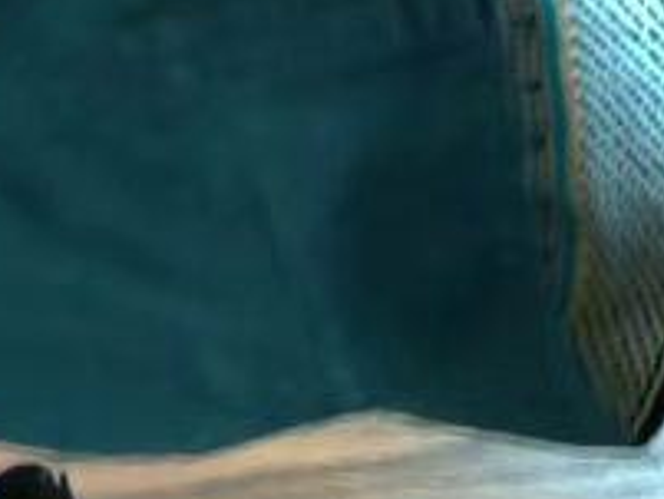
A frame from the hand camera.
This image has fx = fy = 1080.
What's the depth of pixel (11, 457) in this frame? about 25.0 centimetres
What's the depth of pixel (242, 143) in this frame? about 17.4 centimetres
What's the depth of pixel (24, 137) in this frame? about 19.4 centimetres
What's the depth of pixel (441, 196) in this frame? about 16.5 centimetres
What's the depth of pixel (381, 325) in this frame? about 18.3 centimetres
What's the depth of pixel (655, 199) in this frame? about 15.0 centimetres
